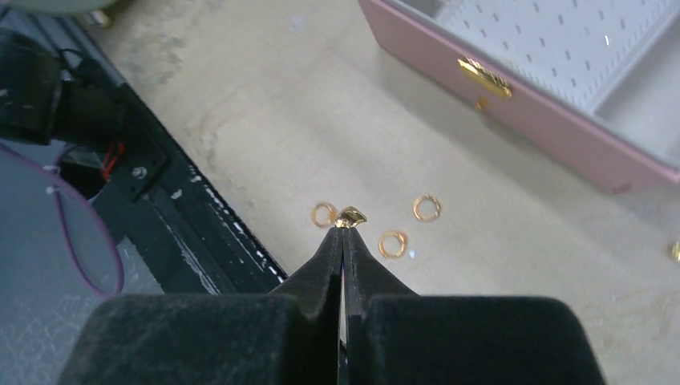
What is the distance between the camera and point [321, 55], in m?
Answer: 0.336 m.
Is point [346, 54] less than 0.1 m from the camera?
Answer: no
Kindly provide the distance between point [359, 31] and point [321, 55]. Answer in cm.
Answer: Best guess: 4.3 cm.
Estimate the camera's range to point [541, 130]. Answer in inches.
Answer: Close to 9.2 in.
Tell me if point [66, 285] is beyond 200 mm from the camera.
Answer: yes
